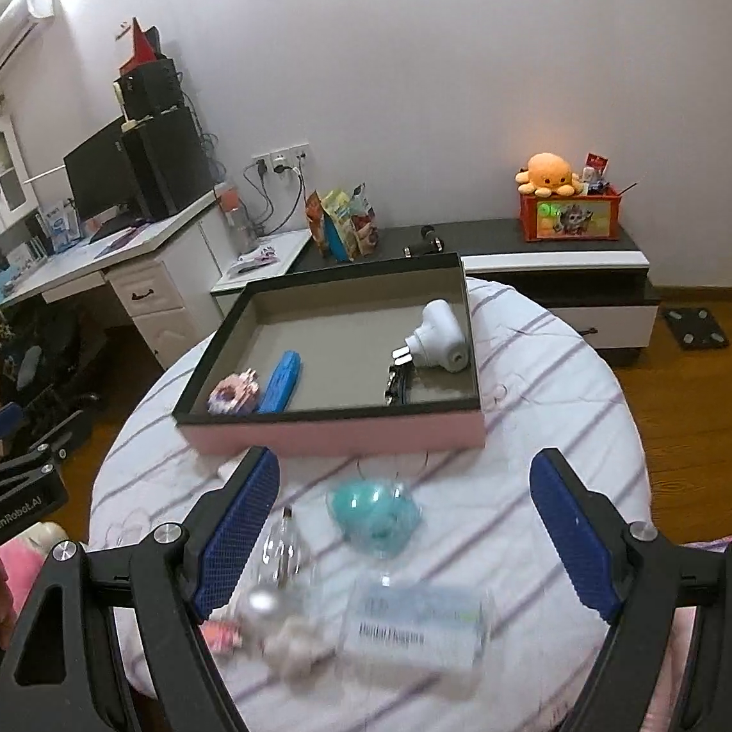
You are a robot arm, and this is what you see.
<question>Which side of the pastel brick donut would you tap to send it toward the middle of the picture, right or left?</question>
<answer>left</answer>
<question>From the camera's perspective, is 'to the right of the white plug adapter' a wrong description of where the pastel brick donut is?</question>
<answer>yes</answer>
